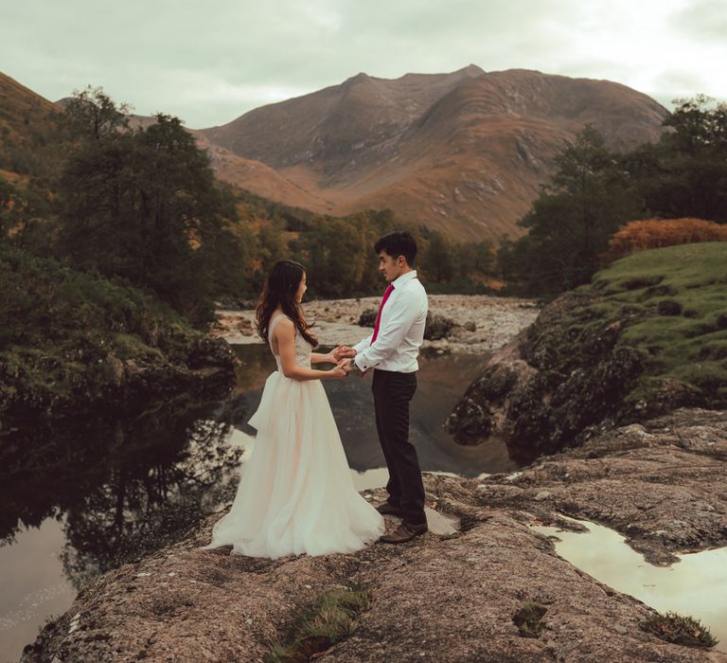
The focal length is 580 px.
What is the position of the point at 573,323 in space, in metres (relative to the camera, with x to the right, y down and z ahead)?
(7.16, -0.27, 19.97)

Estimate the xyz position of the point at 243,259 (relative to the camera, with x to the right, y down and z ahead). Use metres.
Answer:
(-8.20, -4.96, 40.03)

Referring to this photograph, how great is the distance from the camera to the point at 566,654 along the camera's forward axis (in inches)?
147

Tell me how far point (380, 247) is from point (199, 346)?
23019mm

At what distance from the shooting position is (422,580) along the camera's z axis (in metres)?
5.01

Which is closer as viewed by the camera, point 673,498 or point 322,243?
point 673,498

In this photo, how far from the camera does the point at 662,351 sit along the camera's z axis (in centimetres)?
1442

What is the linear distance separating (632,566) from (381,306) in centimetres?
377

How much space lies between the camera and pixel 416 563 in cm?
553

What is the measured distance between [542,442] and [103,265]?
86.9ft

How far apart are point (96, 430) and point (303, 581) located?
52.3 feet

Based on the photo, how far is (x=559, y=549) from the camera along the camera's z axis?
638 centimetres

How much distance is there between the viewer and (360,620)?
455cm

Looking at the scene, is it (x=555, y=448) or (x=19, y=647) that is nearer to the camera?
(x=19, y=647)

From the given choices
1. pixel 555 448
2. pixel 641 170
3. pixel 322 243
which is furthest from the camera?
pixel 322 243

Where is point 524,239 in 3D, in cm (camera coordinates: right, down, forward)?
(1867, -1068, 6762)

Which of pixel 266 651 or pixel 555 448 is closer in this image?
pixel 266 651

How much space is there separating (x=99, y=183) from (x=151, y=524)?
91.2 ft

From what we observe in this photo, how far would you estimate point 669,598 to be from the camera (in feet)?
17.4

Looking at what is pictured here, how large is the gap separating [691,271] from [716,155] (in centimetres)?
3031

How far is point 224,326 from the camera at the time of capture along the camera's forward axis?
43.5 metres

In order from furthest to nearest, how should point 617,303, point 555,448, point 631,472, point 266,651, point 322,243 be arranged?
point 322,243 > point 617,303 > point 555,448 > point 631,472 > point 266,651

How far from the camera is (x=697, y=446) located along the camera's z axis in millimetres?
9984
